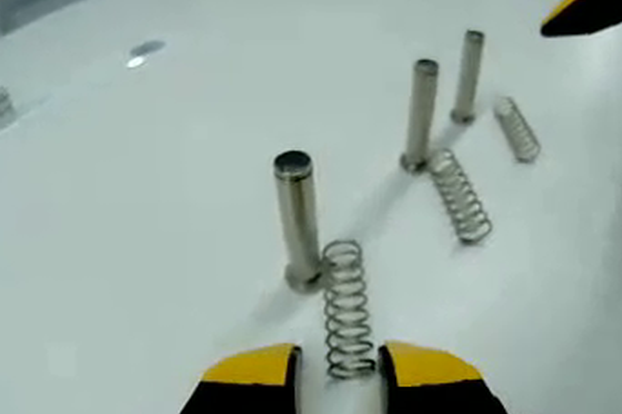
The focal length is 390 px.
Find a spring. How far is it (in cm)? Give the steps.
Location: (346, 300)
Endpoints: (323, 311), (369, 308)
Span in pixels = √((369 - 323)² + (311 - 308)²) = 46 px
Real span ≈ 1.7 cm
Distance = focal length × real span / span in pixels = 390 × 1.7 / 46 = 14.4 cm
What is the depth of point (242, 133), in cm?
22.9
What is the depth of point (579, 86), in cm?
27.9
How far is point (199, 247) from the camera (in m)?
0.160
